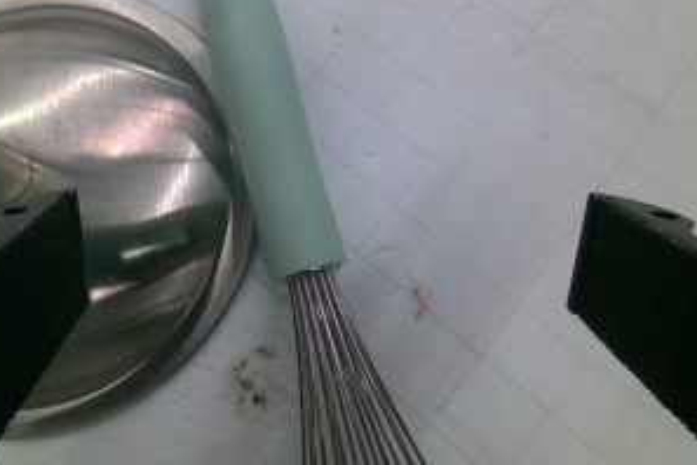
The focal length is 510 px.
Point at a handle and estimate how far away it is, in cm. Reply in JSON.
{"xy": [245, 31], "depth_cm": 16.0}
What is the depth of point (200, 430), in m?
0.149
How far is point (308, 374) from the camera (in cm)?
15.1
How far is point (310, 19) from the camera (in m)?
0.178
